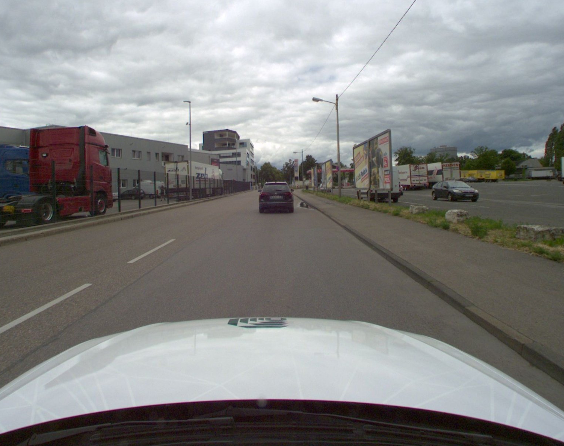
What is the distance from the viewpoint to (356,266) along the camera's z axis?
684 cm

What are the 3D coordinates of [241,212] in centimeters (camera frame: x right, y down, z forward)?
(-231, -60, 1952)

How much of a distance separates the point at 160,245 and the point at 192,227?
3694 mm

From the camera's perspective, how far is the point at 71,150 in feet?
47.0

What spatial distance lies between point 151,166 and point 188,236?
53.2 m

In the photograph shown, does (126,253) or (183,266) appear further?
(126,253)

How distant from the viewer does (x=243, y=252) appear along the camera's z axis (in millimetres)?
8111

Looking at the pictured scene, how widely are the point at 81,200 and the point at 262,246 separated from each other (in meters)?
9.23

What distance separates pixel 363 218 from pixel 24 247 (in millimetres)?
10888

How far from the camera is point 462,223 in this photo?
1033cm

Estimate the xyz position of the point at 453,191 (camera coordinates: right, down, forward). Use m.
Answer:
(11.60, -2.23, 25.60)

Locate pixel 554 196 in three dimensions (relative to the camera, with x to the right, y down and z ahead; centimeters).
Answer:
(2003, -213, 2844)

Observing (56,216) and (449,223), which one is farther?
(56,216)

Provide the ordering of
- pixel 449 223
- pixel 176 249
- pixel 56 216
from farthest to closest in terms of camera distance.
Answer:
pixel 56 216
pixel 449 223
pixel 176 249

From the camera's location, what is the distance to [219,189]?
44.6 metres

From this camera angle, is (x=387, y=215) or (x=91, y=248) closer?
(x=91, y=248)

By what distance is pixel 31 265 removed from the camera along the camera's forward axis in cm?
671

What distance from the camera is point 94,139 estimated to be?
14.8m

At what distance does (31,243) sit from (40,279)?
447cm

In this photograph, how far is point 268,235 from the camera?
1083cm

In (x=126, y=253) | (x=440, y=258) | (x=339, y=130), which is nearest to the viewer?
(x=440, y=258)

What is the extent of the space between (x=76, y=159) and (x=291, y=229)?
9.71 m

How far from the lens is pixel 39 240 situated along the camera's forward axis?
9571 millimetres
